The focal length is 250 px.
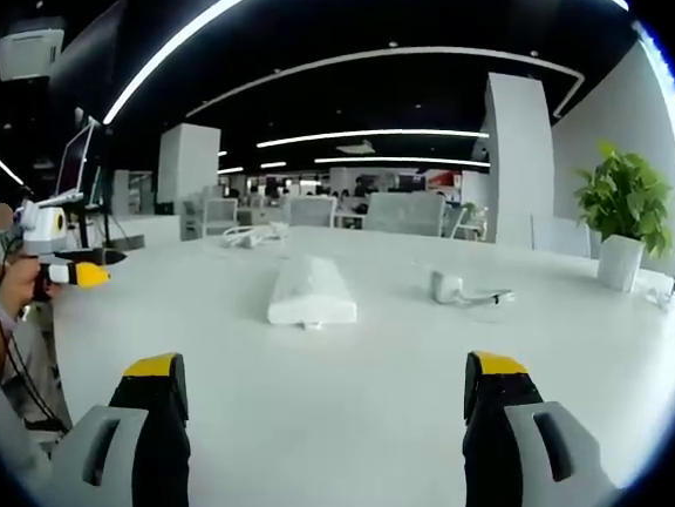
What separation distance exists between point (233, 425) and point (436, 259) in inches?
21.77

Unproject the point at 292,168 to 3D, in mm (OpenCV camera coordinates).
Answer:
(-885, -1687, 4660)

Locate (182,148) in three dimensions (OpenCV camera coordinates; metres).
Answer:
(-2.751, -1.878, 3.505)

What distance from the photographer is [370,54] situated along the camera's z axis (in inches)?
82.01

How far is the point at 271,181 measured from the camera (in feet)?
15.40

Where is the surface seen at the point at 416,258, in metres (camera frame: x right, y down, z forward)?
(0.191, 0.013, 0.579)

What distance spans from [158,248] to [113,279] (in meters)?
0.30

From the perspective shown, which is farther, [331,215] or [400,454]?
[331,215]

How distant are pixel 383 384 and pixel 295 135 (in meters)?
4.89

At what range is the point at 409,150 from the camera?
4.04 meters

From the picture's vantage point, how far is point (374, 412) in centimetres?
13.2

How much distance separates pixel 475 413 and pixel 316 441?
87 mm

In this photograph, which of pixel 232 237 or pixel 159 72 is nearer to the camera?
pixel 232 237

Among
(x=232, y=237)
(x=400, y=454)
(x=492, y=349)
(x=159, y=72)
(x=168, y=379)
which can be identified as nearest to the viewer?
(x=168, y=379)

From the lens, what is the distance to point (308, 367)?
0.18 metres

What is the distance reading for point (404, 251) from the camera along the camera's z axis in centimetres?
66.4

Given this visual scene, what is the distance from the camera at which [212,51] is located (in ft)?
6.47

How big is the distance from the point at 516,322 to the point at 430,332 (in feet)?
0.42

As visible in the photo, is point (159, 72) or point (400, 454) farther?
point (159, 72)

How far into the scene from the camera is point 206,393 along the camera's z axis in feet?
0.43

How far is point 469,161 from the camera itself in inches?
143.50

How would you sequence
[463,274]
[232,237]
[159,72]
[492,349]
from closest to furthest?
[492,349]
[463,274]
[232,237]
[159,72]

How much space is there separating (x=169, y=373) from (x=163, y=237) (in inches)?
90.64
